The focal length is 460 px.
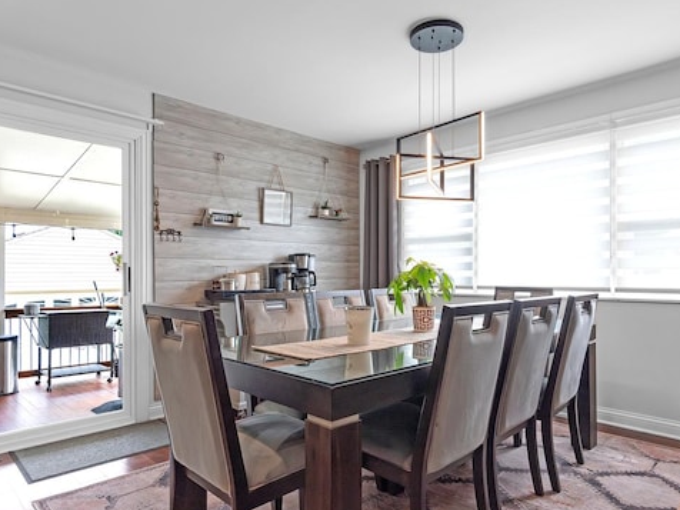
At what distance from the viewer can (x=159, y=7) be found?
2424 millimetres

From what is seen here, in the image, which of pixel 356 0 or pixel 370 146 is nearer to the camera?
pixel 356 0

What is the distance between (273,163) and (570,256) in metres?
2.68

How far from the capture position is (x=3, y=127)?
2.86 m

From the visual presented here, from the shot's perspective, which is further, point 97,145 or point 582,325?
point 97,145

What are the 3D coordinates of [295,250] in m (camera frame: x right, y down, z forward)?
(-0.46, -0.04, 4.52)

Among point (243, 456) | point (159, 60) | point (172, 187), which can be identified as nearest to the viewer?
point (243, 456)

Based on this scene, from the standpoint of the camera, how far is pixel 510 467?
8.56 feet

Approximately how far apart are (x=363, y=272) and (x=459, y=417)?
3346 millimetres

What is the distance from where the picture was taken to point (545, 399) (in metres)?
2.37

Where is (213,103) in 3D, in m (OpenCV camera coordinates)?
(-1.05, -1.24, 3.77)

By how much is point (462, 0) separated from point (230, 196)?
92.1 inches

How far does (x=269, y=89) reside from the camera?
353 cm

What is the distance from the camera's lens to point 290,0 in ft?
7.91

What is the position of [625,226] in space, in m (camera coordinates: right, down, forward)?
(2.07, -0.20, 3.48)

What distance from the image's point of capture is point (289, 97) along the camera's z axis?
3707mm

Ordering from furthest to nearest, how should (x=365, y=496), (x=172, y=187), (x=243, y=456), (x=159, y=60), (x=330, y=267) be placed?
(x=330, y=267)
(x=172, y=187)
(x=159, y=60)
(x=365, y=496)
(x=243, y=456)

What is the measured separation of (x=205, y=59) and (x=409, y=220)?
2582mm

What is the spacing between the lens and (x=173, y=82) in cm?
336

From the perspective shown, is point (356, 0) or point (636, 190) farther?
point (636, 190)

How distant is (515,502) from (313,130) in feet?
11.6

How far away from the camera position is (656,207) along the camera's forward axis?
3.35 metres

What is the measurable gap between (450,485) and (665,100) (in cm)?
294
